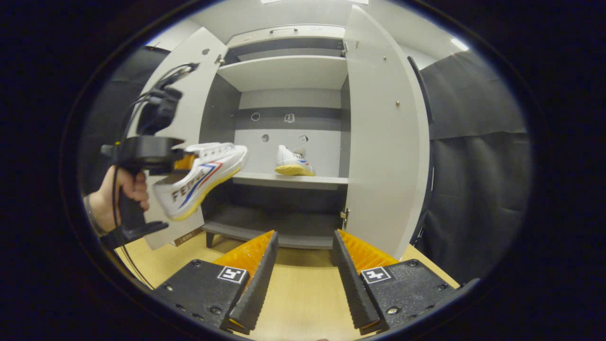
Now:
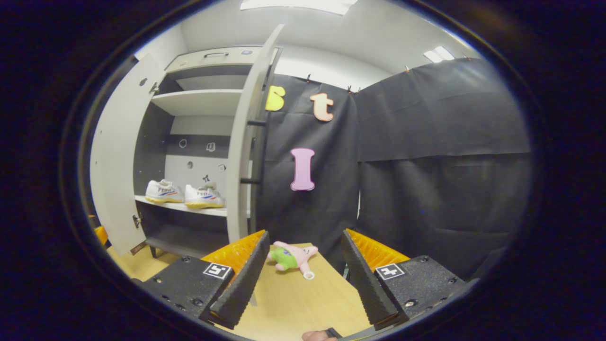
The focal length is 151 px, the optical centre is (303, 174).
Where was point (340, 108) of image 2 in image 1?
hidden
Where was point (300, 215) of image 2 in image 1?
hidden
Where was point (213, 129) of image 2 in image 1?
[289, 101]
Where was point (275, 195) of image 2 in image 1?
hidden
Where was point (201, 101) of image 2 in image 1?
[279, 69]
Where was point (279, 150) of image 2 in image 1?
hidden
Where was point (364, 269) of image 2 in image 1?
on the gripper
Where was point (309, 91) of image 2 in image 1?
hidden
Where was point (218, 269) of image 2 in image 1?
on the gripper
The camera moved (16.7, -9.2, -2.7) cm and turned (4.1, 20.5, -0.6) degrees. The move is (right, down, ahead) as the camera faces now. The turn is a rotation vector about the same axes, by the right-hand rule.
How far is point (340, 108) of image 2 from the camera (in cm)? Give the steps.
In image 1: hidden, so can't triangulate
Depth ≈ 106.7 cm
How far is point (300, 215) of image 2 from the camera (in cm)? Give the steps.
In image 1: hidden, so can't triangulate
Depth ≈ 98.8 cm
